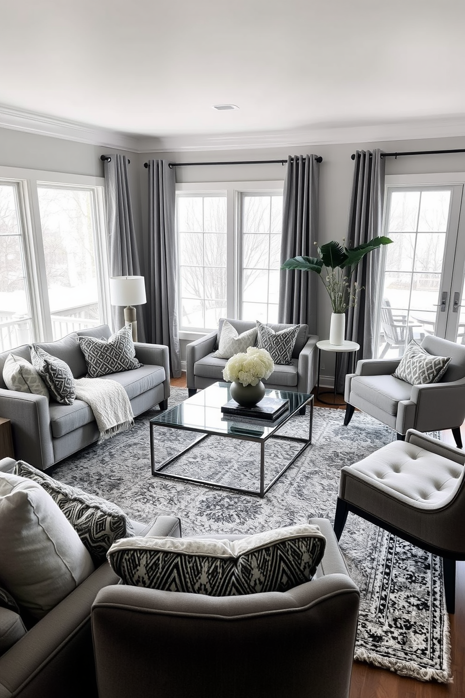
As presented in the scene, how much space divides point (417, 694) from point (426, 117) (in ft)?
14.2

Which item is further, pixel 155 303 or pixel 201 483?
pixel 155 303

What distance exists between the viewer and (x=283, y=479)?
138 inches

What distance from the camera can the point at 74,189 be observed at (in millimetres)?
5109

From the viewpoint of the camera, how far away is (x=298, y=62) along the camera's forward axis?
2.85 m

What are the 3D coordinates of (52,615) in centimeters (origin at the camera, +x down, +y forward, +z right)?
(76, 142, -51)

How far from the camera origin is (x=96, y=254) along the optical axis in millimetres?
5508

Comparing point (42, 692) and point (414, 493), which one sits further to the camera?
point (414, 493)

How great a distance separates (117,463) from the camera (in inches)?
149

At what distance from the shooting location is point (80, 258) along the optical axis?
5309mm

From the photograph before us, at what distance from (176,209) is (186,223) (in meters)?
0.20

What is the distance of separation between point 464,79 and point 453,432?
101 inches

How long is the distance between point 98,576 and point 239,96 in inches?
130

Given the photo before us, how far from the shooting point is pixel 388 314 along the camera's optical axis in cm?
530

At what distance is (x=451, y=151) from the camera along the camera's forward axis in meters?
4.61

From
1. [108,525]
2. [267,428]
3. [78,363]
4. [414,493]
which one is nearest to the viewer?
[108,525]

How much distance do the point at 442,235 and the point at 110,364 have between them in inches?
134

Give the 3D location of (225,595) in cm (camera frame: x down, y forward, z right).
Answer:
(64, 130, -2)

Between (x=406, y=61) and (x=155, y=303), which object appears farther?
(x=155, y=303)

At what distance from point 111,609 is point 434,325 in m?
4.67

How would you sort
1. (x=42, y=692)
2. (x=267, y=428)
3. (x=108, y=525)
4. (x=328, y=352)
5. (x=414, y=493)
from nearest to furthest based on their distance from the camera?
(x=42, y=692) → (x=108, y=525) → (x=414, y=493) → (x=267, y=428) → (x=328, y=352)

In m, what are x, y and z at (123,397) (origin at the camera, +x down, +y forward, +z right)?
(0.39, 4.07, -0.88)

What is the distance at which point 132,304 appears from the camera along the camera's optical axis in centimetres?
492
